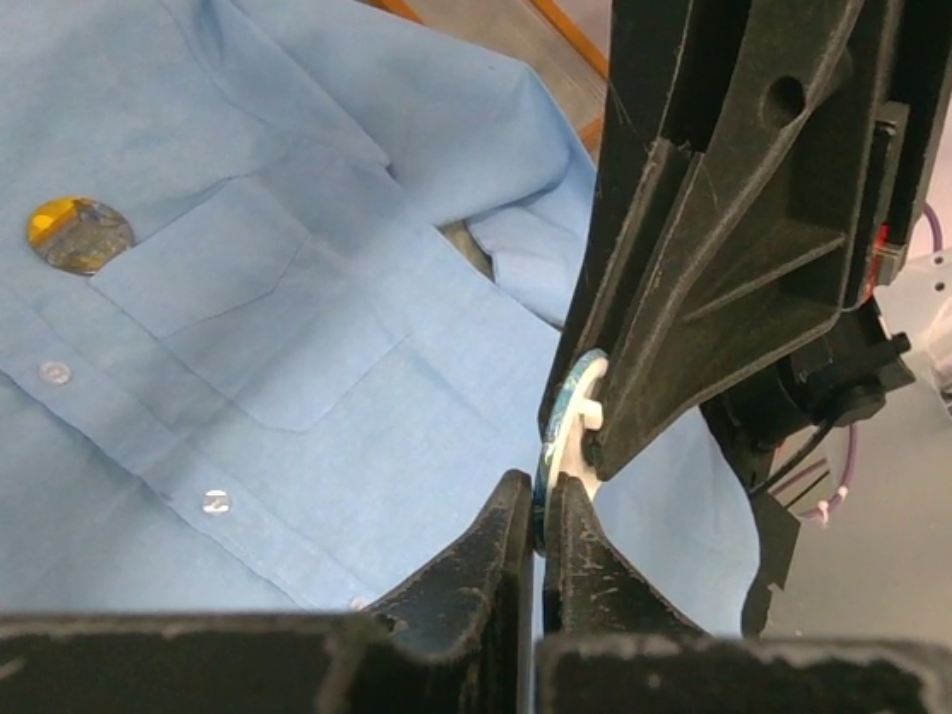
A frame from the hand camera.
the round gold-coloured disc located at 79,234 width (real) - 43 mm
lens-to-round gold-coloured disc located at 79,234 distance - 357 mm
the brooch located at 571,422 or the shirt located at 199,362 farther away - the shirt
